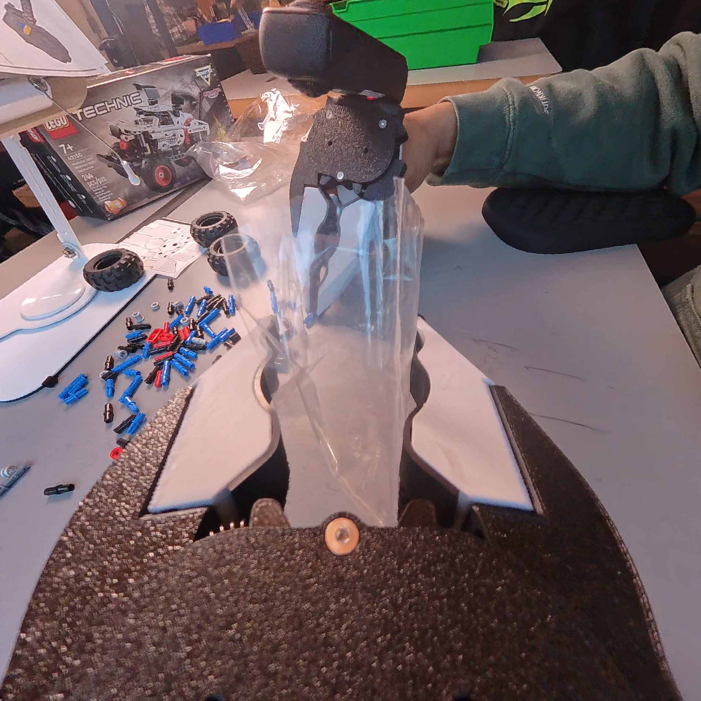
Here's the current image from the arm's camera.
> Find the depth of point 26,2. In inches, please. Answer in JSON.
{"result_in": 9.8}
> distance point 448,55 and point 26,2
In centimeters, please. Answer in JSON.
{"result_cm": 61.8}
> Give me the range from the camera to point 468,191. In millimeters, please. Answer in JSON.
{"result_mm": 382}
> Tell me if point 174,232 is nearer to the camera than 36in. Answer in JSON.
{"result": true}
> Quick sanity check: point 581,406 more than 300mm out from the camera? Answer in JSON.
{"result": false}
